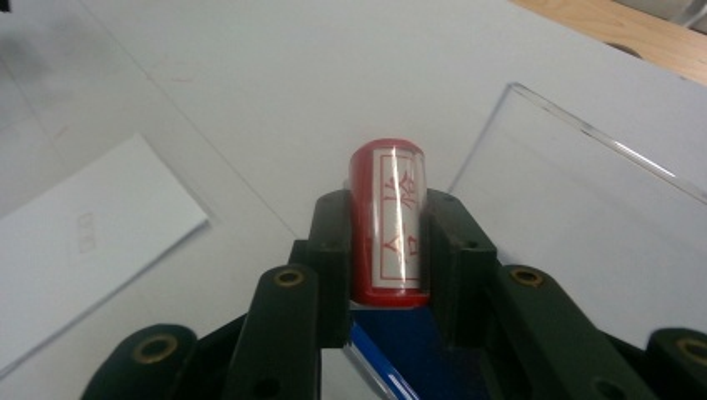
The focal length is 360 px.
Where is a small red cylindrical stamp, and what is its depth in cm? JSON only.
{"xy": [386, 169], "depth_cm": 9.7}
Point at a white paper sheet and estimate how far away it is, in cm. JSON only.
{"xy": [99, 227], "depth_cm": 23.6}
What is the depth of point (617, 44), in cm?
32.6
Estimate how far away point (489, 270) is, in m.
0.074
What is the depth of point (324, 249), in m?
0.076
